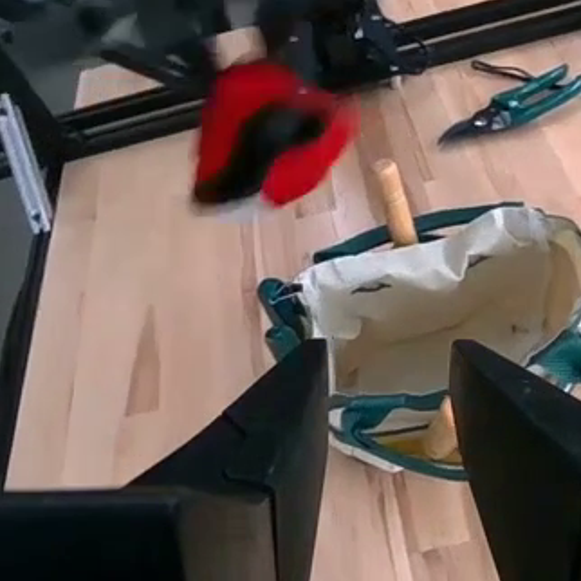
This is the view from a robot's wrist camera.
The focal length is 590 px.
how far is the bag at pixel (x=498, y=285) in front of gripper along the direction its pointing
(Unit: inches) Digits only. 10.6
left or right to line up w/ the bag? right
